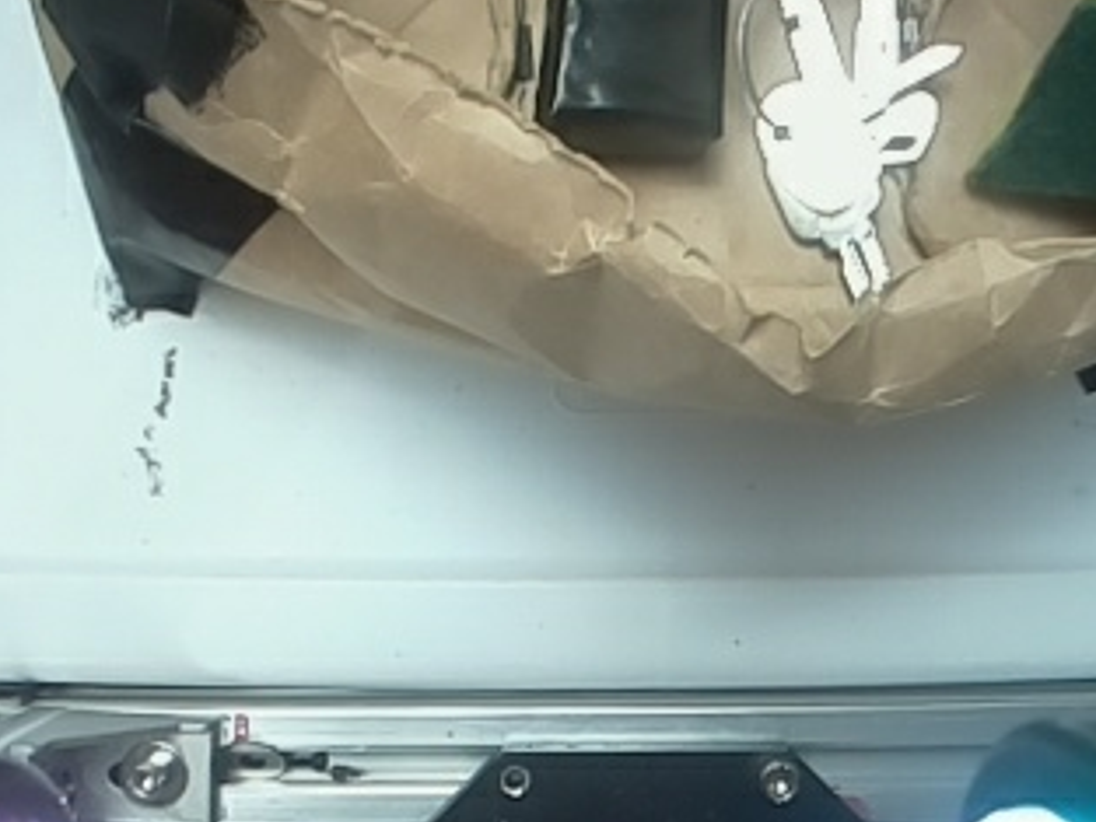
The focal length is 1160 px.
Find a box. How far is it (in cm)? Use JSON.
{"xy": [635, 40], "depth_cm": 26.7}
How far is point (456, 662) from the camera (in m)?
0.28
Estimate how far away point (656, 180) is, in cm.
29.0
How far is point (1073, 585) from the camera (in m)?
0.28
